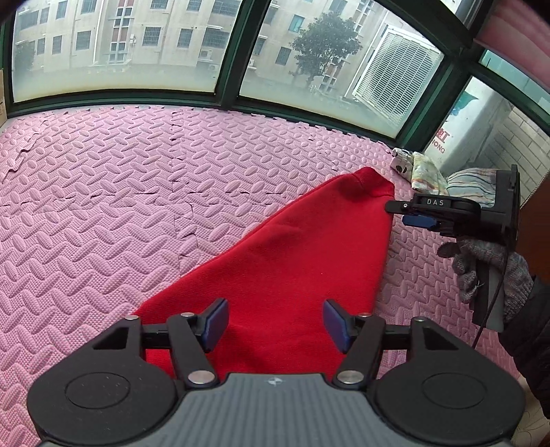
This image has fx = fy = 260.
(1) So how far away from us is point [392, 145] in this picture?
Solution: Approx. 74.1 cm
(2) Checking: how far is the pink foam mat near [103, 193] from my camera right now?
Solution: Approx. 26.1 cm
